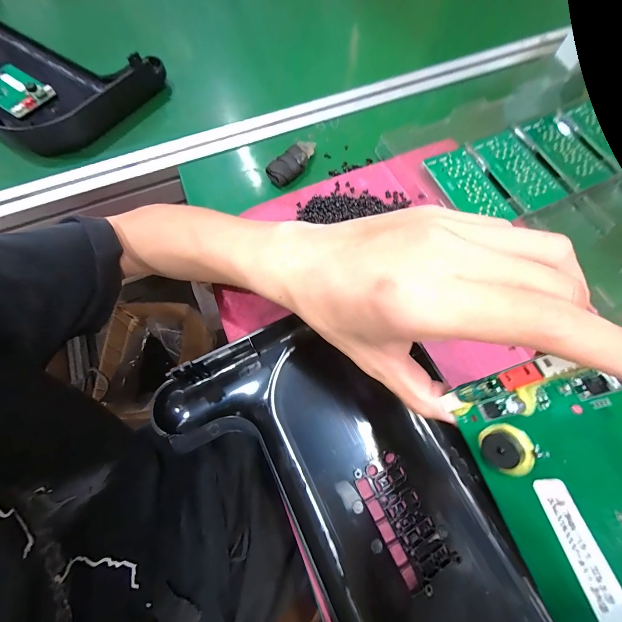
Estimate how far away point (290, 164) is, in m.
0.340
